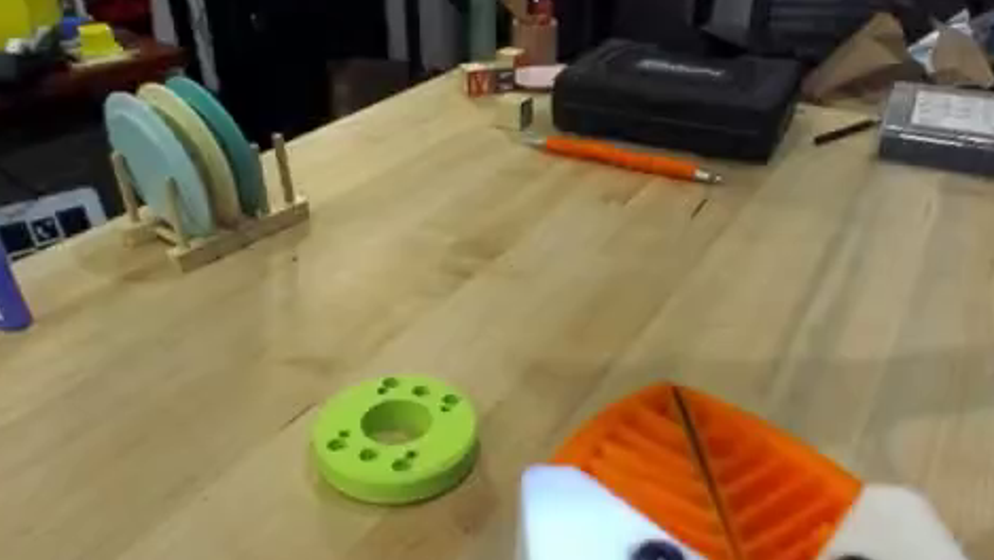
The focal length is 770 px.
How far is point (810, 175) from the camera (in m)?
0.738
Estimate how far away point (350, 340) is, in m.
0.513
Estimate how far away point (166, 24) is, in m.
3.133
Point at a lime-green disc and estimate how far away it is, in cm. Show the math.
Position in the image: (395, 427)
Endpoints: (312, 440), (475, 440)
Apparent span = 475 - 312 = 163 px
Real span ~ 8.6 cm
Distance = focal length * real span / apparent span = 770 * 8.6 / 163 = 40.6 cm
